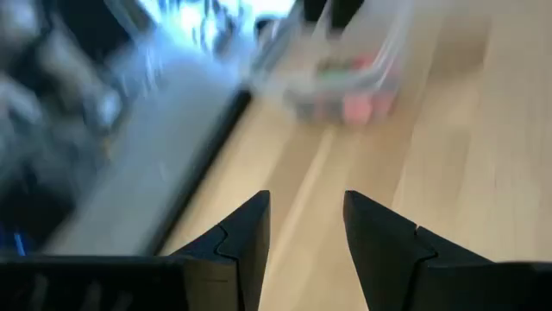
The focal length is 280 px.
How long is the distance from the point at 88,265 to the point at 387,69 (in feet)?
0.840

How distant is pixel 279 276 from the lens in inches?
10.21

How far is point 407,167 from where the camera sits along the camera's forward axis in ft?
0.867

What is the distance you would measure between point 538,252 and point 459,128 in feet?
0.391

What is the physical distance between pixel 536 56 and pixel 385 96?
140 millimetres

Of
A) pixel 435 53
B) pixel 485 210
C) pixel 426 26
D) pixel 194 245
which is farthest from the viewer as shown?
pixel 426 26

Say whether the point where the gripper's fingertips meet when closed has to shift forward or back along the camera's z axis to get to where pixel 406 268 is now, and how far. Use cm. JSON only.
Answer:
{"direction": "back", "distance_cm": 4.9}

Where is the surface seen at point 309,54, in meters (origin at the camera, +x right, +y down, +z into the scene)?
(0.041, -0.140, 0.378)

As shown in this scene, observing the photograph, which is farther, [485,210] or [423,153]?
[423,153]

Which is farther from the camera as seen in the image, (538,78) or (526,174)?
(538,78)

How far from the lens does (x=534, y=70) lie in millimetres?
260

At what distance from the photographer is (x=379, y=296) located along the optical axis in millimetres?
73

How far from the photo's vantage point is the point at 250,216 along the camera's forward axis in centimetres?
8.4

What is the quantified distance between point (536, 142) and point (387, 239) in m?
0.241

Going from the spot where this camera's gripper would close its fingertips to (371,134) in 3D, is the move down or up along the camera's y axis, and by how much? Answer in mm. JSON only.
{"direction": "up", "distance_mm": 45}

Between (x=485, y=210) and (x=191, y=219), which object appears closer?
(x=485, y=210)

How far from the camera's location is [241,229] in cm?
7.5

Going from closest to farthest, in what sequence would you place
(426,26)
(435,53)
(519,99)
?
(519,99), (435,53), (426,26)

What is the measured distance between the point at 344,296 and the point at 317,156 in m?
0.150

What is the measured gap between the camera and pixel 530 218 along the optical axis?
19.7cm

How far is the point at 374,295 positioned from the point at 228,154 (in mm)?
341

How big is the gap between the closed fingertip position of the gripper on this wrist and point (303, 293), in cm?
16.4

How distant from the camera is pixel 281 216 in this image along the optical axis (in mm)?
298

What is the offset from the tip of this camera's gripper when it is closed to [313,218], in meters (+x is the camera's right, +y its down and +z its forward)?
(0.025, 0.041, 0.169)

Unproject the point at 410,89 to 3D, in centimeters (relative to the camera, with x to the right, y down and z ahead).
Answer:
(14.9, -7.8, 31.6)

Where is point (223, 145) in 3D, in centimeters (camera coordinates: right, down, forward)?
(-8.1, -1.9, 41.4)

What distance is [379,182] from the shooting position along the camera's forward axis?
26.8 centimetres
